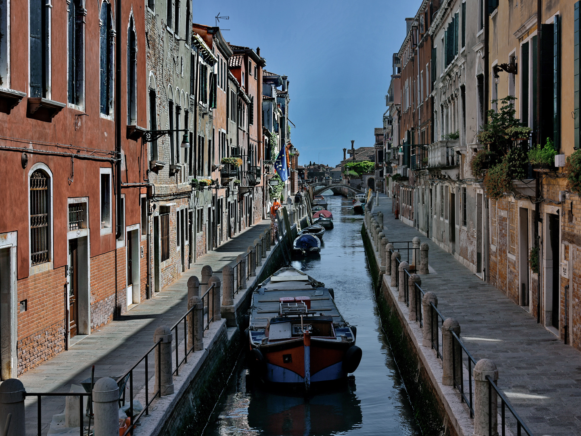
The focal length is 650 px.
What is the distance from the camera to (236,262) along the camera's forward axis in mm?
21454

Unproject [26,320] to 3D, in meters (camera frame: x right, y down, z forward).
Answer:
(-3.71, 1.44, 9.16)

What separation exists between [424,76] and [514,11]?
59.6ft

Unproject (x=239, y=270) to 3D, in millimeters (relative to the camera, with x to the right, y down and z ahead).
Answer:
(-1296, 1349, 16617)

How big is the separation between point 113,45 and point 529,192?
8.62m

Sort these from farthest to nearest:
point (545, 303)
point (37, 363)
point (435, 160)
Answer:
point (435, 160) → point (545, 303) → point (37, 363)

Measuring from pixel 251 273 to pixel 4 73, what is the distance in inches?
466

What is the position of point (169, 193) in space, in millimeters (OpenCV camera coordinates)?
(-3329, -681, 17853)

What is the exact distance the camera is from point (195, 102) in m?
22.4

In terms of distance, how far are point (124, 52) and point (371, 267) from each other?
1558 cm

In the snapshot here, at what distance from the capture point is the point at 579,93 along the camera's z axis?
924 cm

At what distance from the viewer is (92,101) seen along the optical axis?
11.8 m

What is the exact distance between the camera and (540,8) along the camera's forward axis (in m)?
11.3

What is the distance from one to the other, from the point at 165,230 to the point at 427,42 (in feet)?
58.7

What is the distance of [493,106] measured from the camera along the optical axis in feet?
52.4

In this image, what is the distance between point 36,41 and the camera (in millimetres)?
9420

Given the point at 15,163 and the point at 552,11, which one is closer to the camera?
the point at 15,163

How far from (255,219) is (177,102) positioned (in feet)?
75.2

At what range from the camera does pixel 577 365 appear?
904 centimetres

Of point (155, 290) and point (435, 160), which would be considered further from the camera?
point (435, 160)

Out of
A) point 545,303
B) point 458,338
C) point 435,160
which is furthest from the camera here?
point 435,160

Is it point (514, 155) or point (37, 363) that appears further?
point (514, 155)

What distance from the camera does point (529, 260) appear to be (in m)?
12.7
